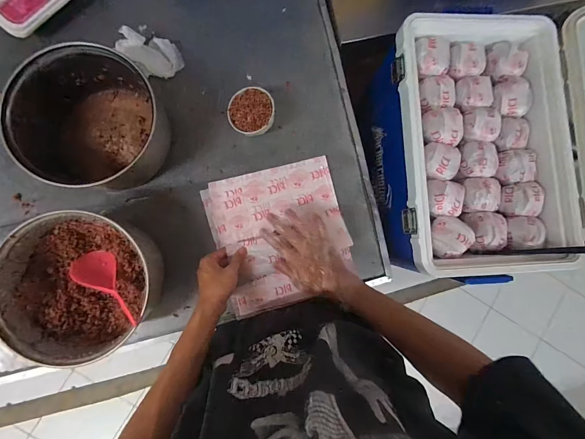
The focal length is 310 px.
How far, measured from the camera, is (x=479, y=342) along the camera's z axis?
165.0 centimetres

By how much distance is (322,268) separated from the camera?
54.3 cm

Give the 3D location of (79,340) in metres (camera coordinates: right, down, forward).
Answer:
(-0.362, 0.205, 0.531)

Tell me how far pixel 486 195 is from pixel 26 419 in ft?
6.115

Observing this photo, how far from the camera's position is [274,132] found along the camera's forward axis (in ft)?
2.081

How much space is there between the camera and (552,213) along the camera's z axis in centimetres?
60.4

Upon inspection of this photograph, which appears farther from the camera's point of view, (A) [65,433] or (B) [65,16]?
(A) [65,433]

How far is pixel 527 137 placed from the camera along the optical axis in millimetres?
643

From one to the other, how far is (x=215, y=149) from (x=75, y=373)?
127.5cm

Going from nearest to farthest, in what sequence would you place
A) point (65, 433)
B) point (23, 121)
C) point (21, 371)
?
point (23, 121) → point (21, 371) → point (65, 433)

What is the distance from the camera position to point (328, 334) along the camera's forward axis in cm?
39.2

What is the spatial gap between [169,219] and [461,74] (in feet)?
2.162

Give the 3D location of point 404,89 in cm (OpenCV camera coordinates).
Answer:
(21.3, -24.7, 58.1)

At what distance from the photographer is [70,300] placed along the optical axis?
0.538 m

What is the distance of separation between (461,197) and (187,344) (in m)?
0.546

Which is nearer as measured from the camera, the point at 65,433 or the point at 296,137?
the point at 296,137

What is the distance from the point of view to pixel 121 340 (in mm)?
482

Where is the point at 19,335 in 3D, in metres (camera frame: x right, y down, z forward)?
(-0.420, 0.178, 0.480)

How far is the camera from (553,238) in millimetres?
597

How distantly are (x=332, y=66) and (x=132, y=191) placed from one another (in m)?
0.481

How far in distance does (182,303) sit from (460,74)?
2.370 ft

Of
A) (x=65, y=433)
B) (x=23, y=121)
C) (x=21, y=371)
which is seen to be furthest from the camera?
(x=65, y=433)

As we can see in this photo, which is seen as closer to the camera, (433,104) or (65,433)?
(433,104)
